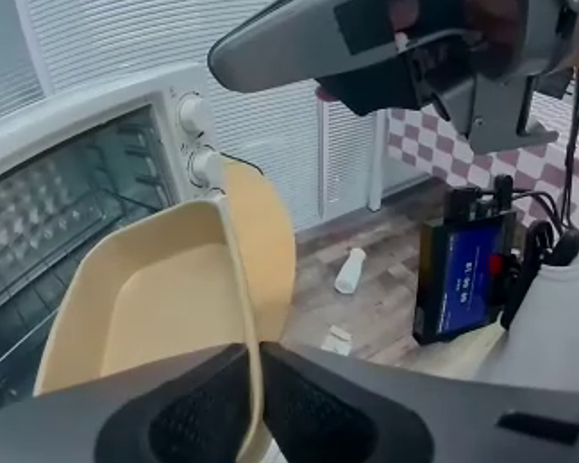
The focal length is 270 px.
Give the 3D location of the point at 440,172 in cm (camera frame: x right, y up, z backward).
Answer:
(67.4, 24.6, -112.0)

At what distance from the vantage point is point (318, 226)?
1.542 m

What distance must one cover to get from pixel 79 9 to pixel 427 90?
1.036m

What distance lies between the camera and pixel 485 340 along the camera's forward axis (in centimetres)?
100.2

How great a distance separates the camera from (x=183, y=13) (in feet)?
2.279

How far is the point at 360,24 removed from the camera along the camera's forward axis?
0.077 metres

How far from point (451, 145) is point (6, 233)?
1.390 meters

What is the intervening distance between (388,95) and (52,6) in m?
1.054

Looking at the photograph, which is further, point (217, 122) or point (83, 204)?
point (217, 122)

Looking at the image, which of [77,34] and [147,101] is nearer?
[147,101]

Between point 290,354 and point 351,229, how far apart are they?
1.465m

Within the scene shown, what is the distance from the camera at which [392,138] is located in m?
1.283

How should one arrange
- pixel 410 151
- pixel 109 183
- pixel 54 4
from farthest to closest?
pixel 410 151, pixel 54 4, pixel 109 183

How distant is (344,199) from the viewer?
5.267 ft

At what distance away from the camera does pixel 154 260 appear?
19.9 centimetres

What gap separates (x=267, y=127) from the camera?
43.93 inches

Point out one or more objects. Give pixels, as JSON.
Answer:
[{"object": "thin wall", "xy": [247, 354]}]

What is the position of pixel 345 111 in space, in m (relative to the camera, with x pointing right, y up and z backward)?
(0.289, 0.583, -1.247)
